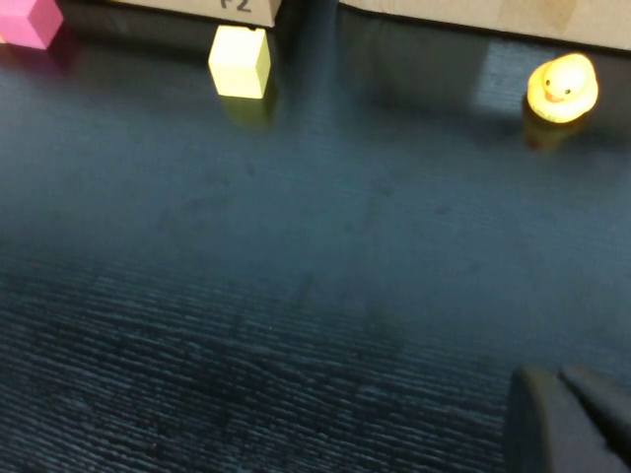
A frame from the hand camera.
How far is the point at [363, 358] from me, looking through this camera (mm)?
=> 372 mm
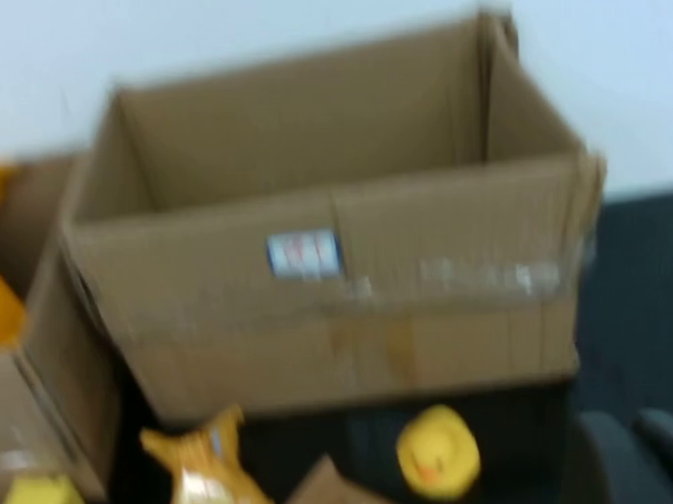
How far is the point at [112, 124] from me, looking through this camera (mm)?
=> 548 mm
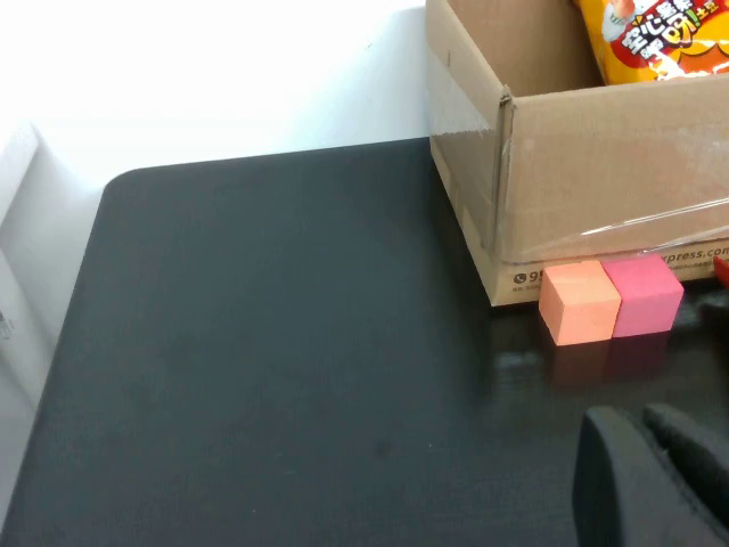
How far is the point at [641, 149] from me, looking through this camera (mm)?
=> 411 mm
